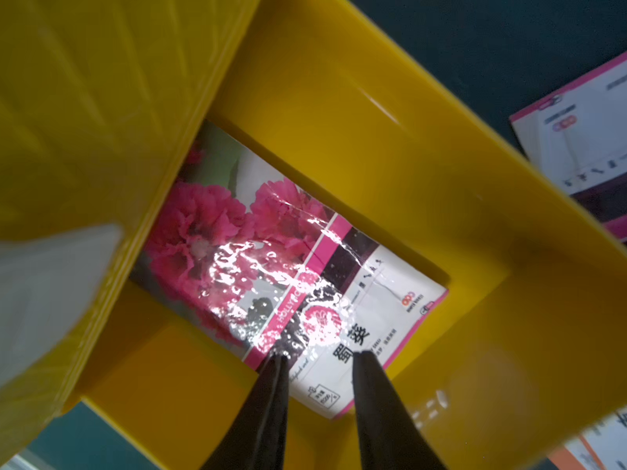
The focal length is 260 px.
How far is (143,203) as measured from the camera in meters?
0.074

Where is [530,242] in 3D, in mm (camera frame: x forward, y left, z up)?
(128, -105, -3)

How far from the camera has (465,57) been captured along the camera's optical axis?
11.9cm

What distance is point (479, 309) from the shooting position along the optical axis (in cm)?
13.9

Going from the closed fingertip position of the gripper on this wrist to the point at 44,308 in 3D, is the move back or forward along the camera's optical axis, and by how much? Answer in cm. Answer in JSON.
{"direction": "back", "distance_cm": 4.4}

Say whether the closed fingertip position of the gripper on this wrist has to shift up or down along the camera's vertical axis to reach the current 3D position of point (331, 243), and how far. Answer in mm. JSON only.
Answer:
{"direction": "up", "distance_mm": 43}

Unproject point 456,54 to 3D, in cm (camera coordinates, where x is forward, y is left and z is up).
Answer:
(11.9, -6.6, 7.8)

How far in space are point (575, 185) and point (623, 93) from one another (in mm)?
39

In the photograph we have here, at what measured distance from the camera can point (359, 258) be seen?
0.142 m

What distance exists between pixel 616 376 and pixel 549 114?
98 millimetres

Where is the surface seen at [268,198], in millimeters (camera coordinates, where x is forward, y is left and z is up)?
(142, 24, 19)

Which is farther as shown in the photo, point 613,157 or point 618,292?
point 613,157

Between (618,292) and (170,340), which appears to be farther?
(170,340)

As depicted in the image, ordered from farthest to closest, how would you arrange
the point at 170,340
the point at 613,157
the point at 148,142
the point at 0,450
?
the point at 170,340, the point at 613,157, the point at 0,450, the point at 148,142

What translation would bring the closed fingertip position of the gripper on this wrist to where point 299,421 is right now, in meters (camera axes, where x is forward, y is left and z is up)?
(0.077, 0.014, -0.064)

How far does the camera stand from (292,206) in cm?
14.1

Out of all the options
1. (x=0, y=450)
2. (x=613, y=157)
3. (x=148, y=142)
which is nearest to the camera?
(x=148, y=142)

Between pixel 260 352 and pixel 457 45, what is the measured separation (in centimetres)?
18.4

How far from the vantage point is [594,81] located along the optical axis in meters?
0.110

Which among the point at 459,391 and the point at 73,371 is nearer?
the point at 73,371

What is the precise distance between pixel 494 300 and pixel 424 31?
12.7 centimetres

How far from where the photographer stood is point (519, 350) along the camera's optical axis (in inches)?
4.29

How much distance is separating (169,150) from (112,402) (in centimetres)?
12.1

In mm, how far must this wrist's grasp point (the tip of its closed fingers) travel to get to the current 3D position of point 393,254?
67

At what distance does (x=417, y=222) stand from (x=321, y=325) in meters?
0.076

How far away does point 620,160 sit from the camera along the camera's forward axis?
0.374 ft

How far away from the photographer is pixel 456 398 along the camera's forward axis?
12.0 cm
